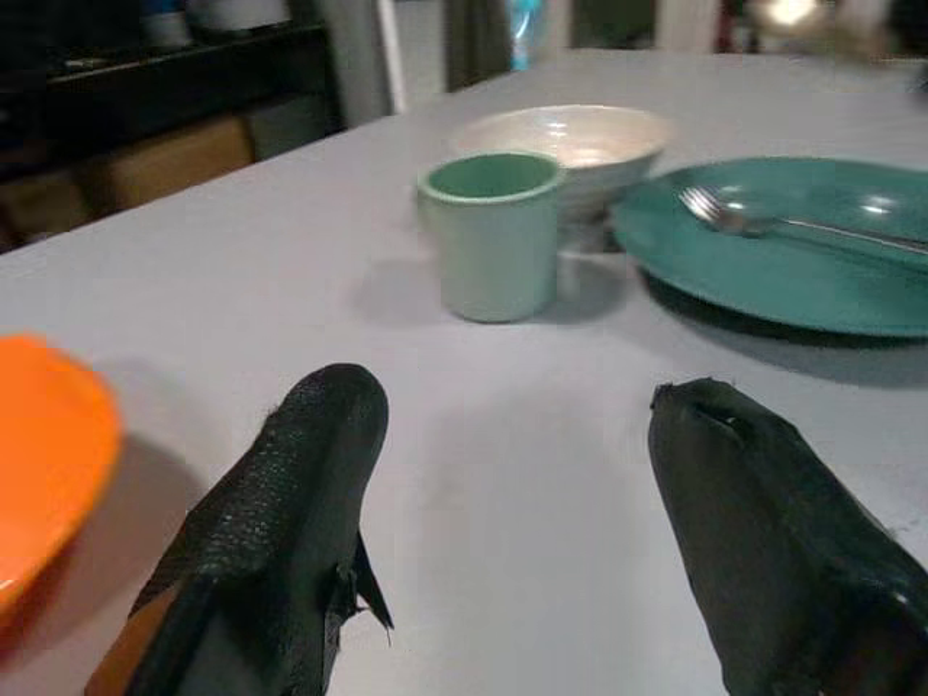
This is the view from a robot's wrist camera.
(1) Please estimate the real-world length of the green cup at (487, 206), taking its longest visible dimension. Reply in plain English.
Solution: Probably 11 cm.
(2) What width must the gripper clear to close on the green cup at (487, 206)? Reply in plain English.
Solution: Something like 7 cm.
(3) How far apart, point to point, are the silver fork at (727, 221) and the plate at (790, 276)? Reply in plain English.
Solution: Best guess: 7 cm.
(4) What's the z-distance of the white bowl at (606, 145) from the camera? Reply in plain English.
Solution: The camera is 48 cm from the white bowl at (606, 145).
